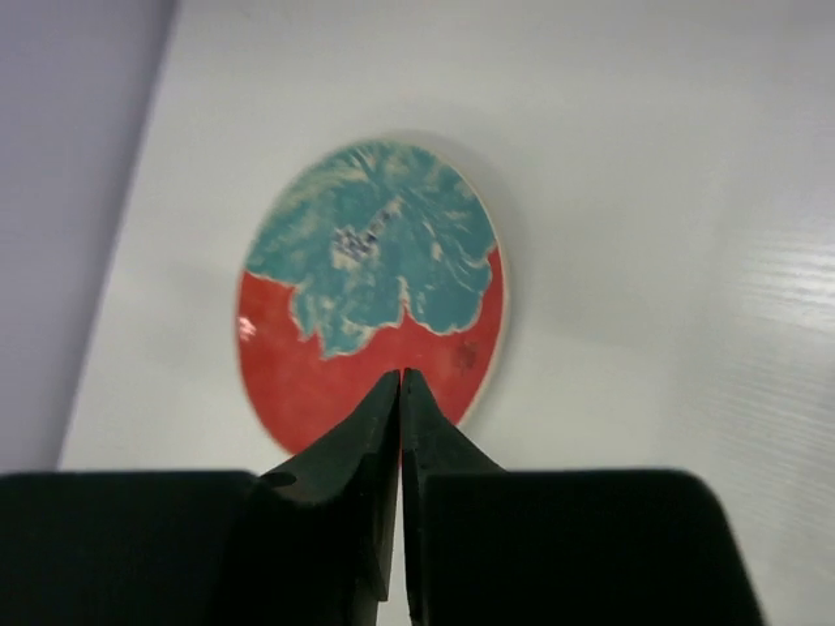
- What forward advance puts the fingertips level with the red-and-teal plate @ (372, 281)?
(A) 14.6 cm
(B) 8.1 cm
- A
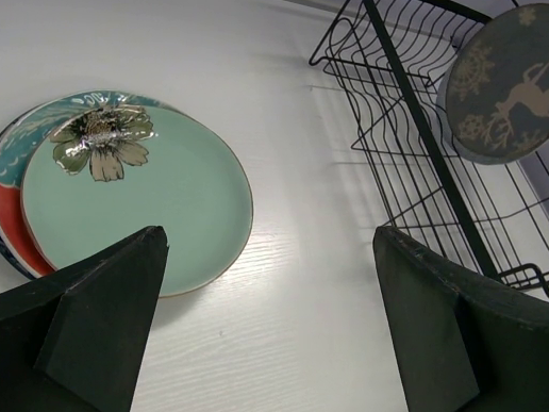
- What forward advance puts the fingertips level with the pale green plate @ (138, 209)?
(A) 22.2 cm
(B) 13.3 cm
- B
